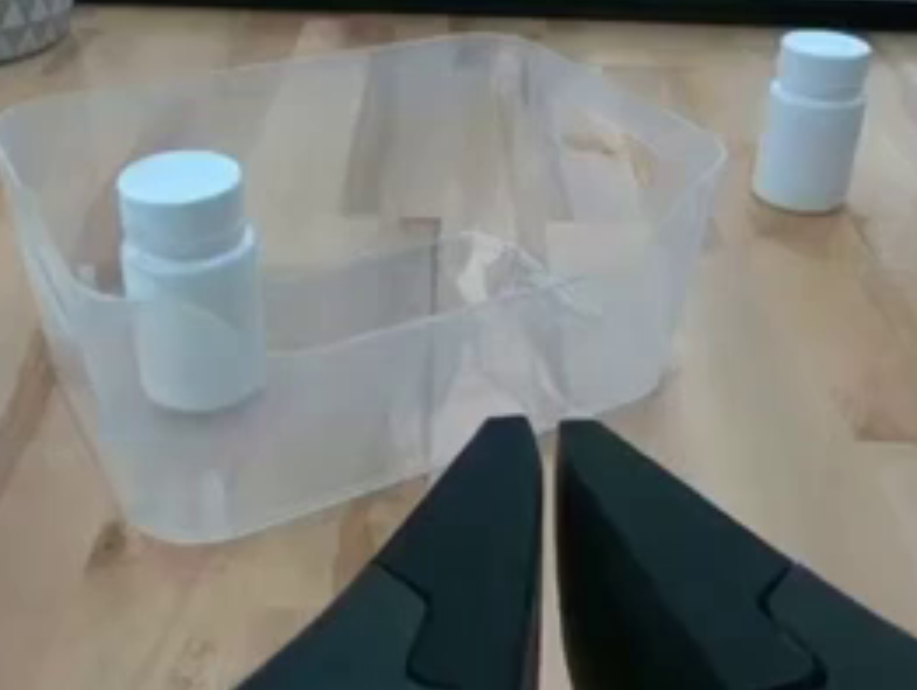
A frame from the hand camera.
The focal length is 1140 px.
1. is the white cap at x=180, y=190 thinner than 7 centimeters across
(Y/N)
Y
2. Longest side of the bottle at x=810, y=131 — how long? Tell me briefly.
The estimate for the length of the bottle at x=810, y=131 is 7.7 centimeters.
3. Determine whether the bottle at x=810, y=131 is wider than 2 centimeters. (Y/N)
Y
